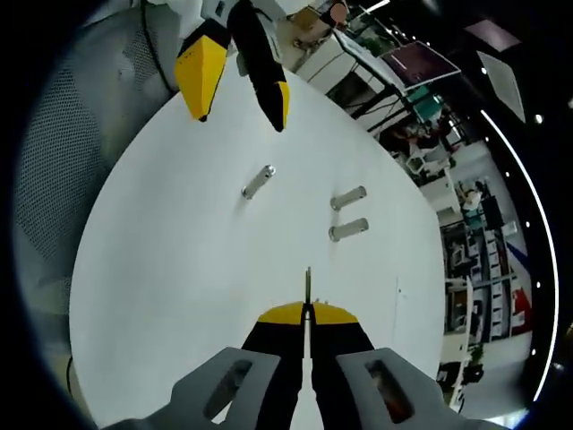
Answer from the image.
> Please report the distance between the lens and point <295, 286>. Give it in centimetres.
24.1 centimetres
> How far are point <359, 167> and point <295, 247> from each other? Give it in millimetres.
286 millimetres
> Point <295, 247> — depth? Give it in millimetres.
259 millimetres
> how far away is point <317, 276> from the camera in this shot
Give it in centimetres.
26.6 centimetres
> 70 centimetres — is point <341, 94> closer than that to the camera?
no
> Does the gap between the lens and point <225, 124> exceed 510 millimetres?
no
